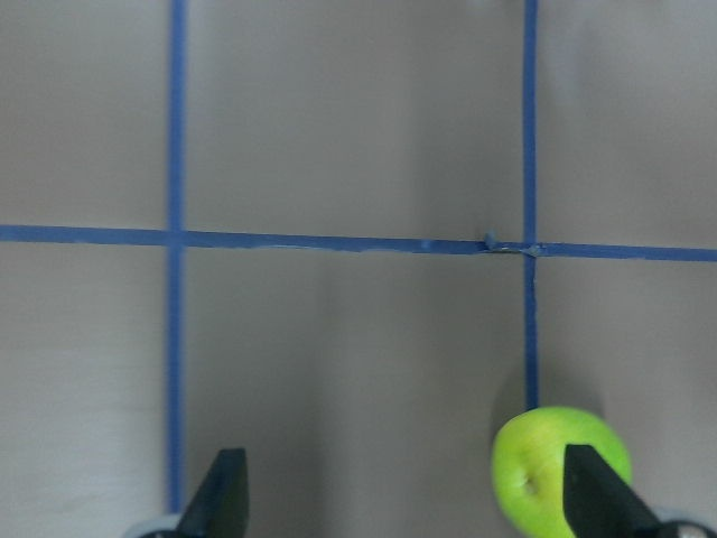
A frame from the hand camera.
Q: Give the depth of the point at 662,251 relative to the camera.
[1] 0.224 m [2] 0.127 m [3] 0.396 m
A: [3]
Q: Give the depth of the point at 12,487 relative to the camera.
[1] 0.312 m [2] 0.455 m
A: [1]
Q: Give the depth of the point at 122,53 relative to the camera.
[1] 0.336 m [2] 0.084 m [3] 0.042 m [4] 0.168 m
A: [1]
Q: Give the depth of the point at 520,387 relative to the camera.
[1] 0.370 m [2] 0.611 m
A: [1]
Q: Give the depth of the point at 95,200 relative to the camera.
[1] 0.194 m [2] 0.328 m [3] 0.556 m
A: [2]
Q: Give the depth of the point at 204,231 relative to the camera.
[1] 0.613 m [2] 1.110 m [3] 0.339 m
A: [3]
